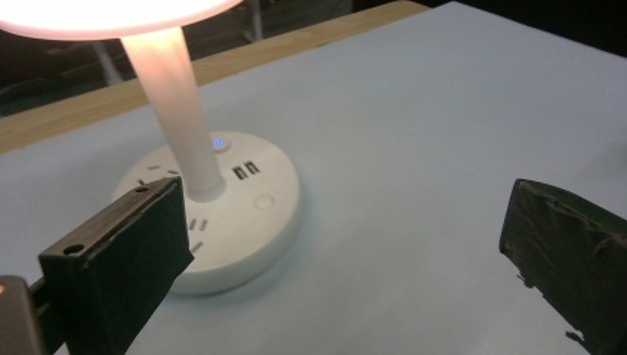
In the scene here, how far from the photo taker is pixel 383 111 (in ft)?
1.005

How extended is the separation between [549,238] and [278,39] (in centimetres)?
43.8

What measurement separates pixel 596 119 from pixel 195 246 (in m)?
0.376

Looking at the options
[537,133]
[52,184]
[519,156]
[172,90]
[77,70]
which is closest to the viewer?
[172,90]

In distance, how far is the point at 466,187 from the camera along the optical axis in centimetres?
24.2

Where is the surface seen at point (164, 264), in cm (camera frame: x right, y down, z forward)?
(-3.7, 2.2, 7.9)

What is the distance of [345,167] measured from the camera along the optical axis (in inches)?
9.97

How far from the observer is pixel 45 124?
0.314 meters

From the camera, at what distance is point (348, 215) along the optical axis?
22.2cm

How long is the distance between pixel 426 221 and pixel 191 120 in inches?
6.39

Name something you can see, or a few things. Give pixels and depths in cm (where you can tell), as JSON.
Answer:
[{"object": "blue-lit button", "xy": [218, 142]}, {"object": "stem", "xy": [173, 111], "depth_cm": 14.8}]

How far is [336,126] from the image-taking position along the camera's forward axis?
28.9cm

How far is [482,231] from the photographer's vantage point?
215 mm

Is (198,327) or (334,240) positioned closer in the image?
(198,327)

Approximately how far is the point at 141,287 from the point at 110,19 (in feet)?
0.275

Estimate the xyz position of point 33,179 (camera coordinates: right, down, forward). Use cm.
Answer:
(-21.0, 0.2, 24.0)

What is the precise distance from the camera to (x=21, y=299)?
0.166 ft

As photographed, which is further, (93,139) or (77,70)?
(77,70)
